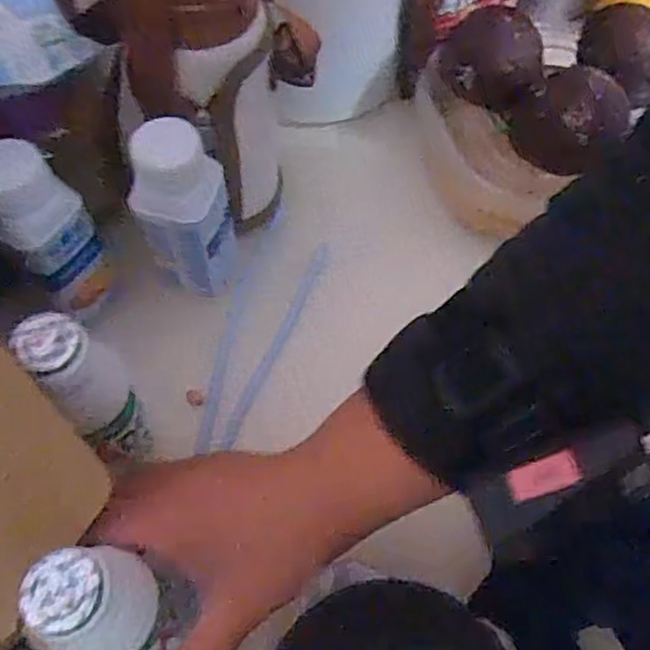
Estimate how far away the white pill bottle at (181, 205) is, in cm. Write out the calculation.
Edge pixels: (160, 117), (196, 293)
Actual span ≈ 11.3 cm
Apparent span = sqrt((196 - 160)^2 + (293 - 117)^2) = 180 px
Focal length ≈ 670 px
Distance from the camera = focal length * actual span / apparent span = 670 * 11.3 / 180 = 42.1 cm
